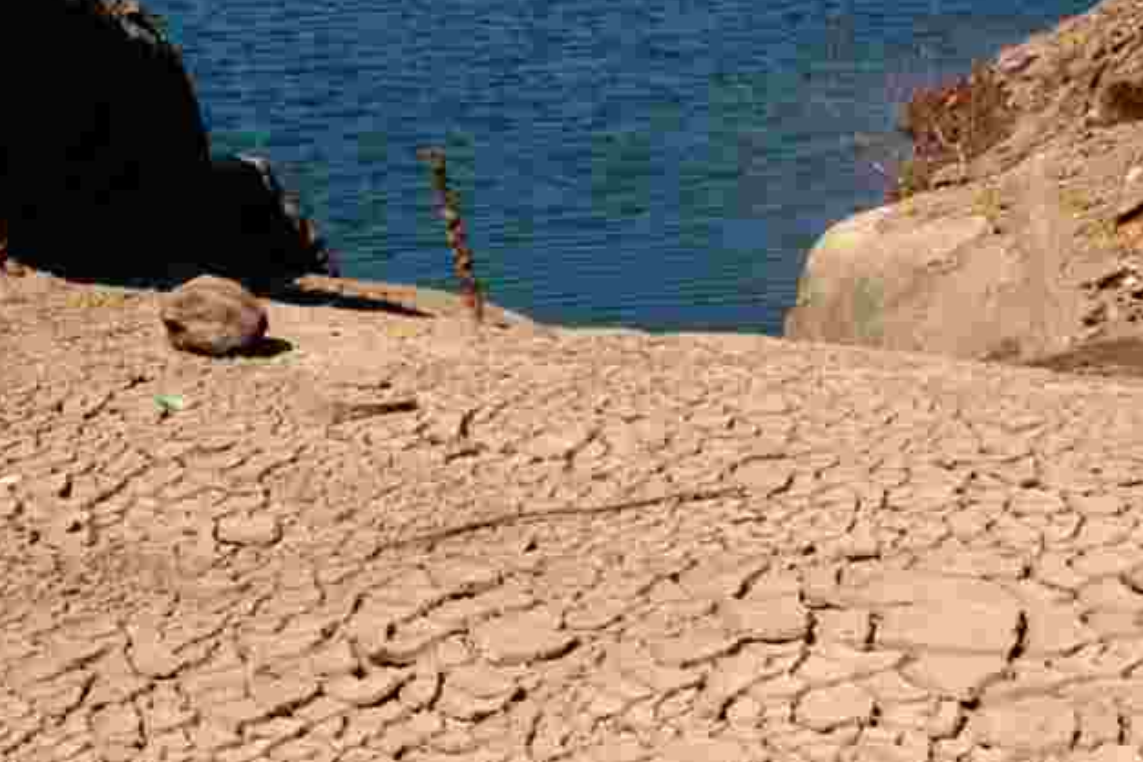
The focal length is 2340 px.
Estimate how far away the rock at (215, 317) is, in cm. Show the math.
Edges: (160, 317), (269, 317)
Real span ~ 24.9 cm
Span in the image = 269 - 160 = 109 px
Distance = focal length * real span / span in the image = 2340 * 24.9 / 109 = 534.6 cm
